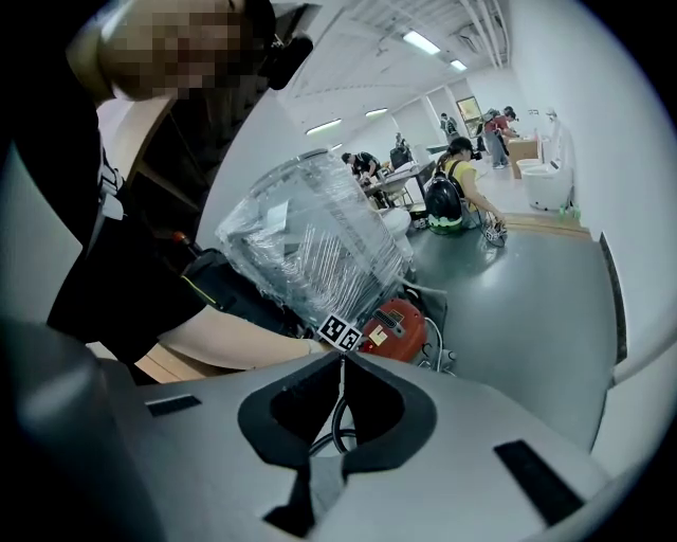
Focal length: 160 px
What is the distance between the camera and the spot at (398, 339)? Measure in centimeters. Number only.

49.7

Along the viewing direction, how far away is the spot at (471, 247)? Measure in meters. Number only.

1.095

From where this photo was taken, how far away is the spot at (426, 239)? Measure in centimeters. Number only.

150.5

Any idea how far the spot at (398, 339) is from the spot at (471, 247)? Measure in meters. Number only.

1.137

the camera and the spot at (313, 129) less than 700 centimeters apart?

yes

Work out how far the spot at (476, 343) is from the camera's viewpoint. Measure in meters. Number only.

0.642

